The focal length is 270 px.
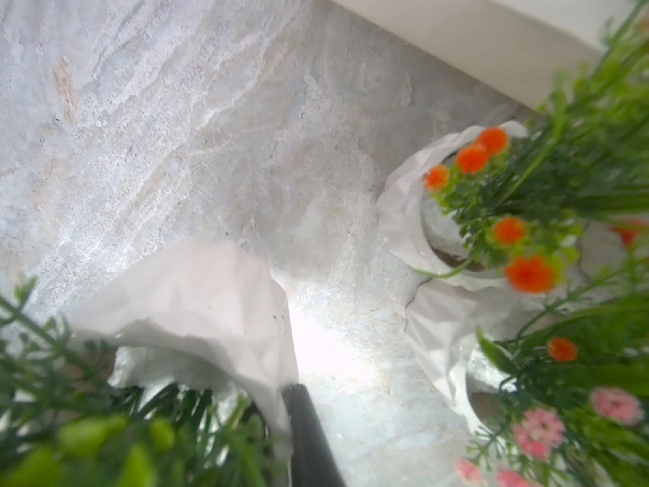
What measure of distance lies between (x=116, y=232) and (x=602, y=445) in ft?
1.039

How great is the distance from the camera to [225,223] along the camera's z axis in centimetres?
22.6

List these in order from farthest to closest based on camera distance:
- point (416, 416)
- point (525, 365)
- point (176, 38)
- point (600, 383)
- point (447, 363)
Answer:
point (416, 416), point (176, 38), point (447, 363), point (525, 365), point (600, 383)

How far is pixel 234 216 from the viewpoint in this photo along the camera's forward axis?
0.226 metres

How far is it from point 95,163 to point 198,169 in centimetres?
9.7

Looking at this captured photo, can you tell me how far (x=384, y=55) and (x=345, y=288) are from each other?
17.2 centimetres

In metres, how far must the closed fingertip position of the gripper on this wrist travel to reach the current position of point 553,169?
0.121

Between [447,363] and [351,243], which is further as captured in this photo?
[351,243]

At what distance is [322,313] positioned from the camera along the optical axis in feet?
0.771

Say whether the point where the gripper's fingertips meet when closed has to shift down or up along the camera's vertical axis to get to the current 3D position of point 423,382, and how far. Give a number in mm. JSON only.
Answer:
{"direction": "down", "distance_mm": 57}

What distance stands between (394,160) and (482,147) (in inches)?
5.41

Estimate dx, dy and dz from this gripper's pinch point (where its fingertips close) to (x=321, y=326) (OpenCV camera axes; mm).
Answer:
(10, 16, 142)

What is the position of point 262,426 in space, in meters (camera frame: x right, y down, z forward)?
(-0.017, 0.046, 0.072)

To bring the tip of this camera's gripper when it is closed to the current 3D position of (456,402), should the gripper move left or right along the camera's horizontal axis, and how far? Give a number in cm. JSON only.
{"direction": "right", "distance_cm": 8.6}

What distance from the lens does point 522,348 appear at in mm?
150

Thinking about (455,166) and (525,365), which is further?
(525,365)

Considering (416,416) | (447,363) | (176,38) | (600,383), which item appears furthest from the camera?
(416,416)

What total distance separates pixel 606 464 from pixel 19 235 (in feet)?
1.377

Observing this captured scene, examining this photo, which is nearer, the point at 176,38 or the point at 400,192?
the point at 400,192

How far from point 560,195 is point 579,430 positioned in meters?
0.080

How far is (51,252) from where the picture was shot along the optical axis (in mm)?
228

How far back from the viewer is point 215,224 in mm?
226

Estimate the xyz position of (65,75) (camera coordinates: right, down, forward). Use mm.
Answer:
(-230, -140, 210)

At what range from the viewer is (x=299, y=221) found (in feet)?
0.747

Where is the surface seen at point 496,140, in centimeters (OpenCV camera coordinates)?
(5.1, -2.9, 9.2)

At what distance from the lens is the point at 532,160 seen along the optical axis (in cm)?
11.0

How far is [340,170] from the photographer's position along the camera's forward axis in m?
0.225
